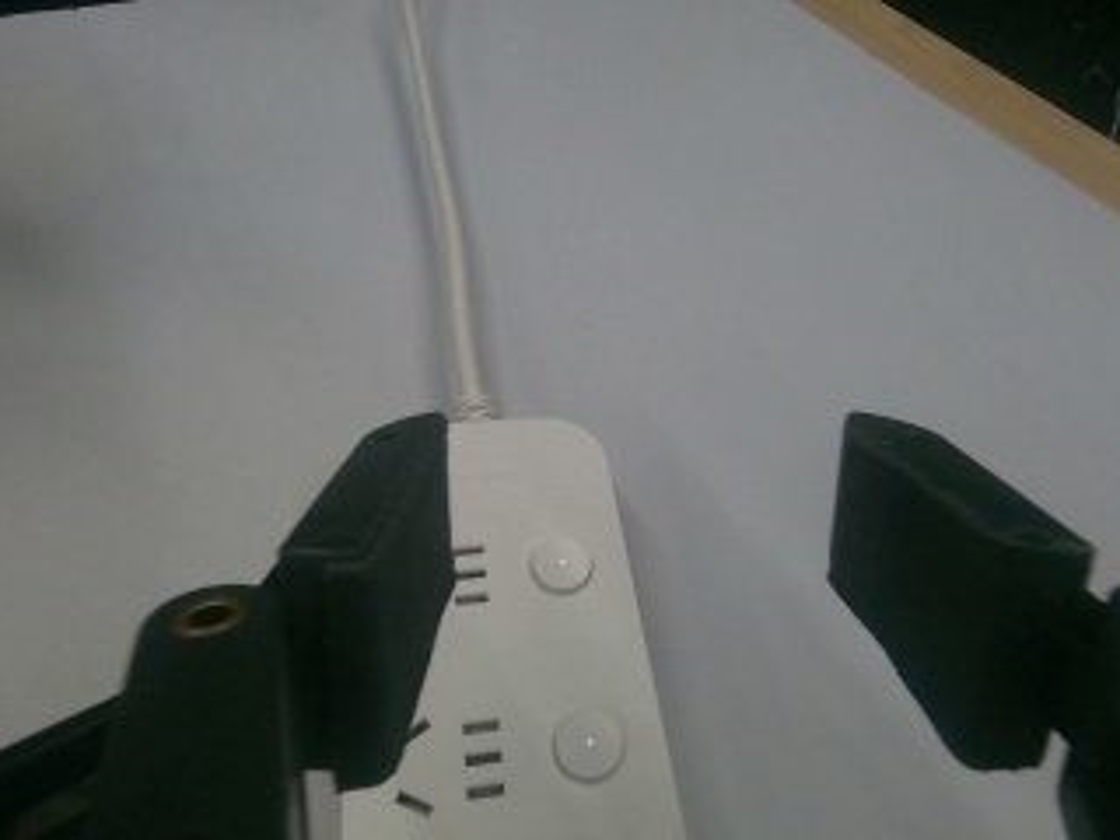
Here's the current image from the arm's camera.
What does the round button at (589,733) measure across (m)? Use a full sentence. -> The round button at (589,733) is approximately 0.015 metres in width.
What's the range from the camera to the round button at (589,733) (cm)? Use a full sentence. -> The round button at (589,733) lies at roughly 16.0 centimetres from the camera.
